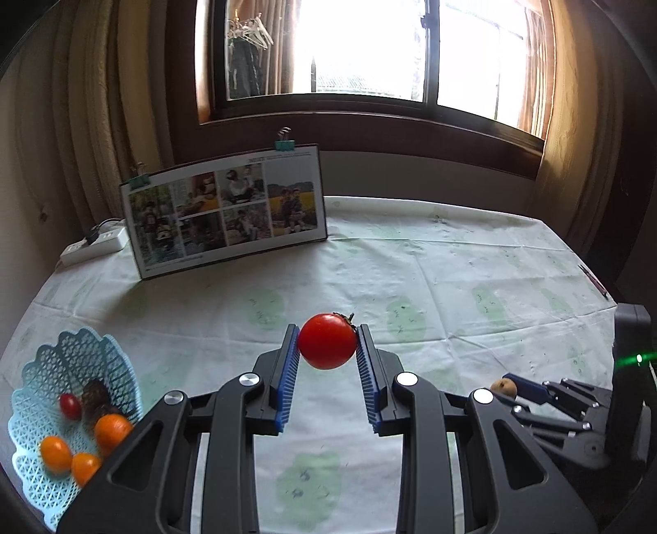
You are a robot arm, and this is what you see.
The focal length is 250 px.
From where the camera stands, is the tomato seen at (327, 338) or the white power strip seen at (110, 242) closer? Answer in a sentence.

Weighing the tomato seen at (327, 338) against the white power strip seen at (110, 242) for camera distance, the nearer is the tomato.

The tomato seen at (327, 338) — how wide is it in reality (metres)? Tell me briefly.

The tomato seen at (327, 338) is approximately 0.026 metres in width.

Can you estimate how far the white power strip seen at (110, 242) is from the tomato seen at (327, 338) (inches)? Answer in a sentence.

Going straight from the tomato seen at (327, 338) to the white power strip seen at (110, 242) covers 19.2 inches.

